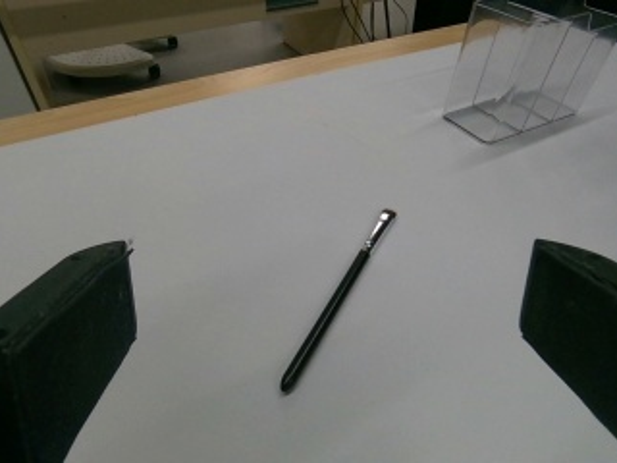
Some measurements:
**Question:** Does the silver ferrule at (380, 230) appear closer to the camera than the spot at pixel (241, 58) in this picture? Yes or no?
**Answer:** Yes.

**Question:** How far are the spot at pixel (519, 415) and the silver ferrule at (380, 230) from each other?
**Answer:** Roughly 13.0 cm.

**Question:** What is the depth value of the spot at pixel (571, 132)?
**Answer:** Roughly 39.4 cm.

